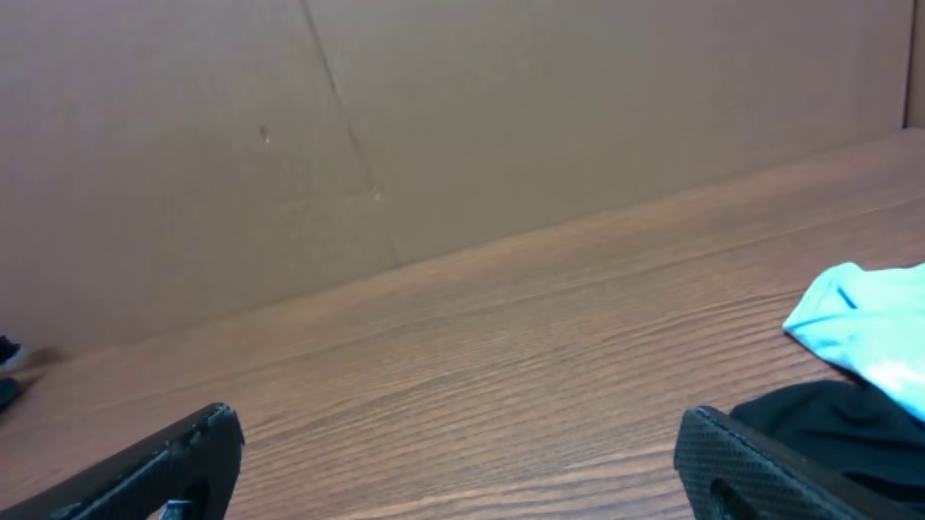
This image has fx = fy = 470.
Checking alignment with the black fabric at pixel x=836, y=419: does the arm go left or right?
right
How far are the fingers' ends from the cloth at pixel x=856, y=319?
~32.7 centimetres
How far in front of the tool tip does the black fabric at pixel x=836, y=419 sit along the gripper's pointing direction, ignoring sideways offset?
~12.7 centimetres
